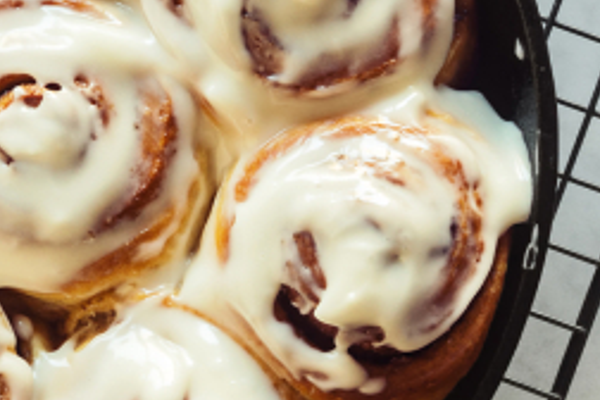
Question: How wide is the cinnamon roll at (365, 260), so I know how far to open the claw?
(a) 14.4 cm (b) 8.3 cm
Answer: b

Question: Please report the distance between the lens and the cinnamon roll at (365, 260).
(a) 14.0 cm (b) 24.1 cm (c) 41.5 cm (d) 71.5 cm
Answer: c

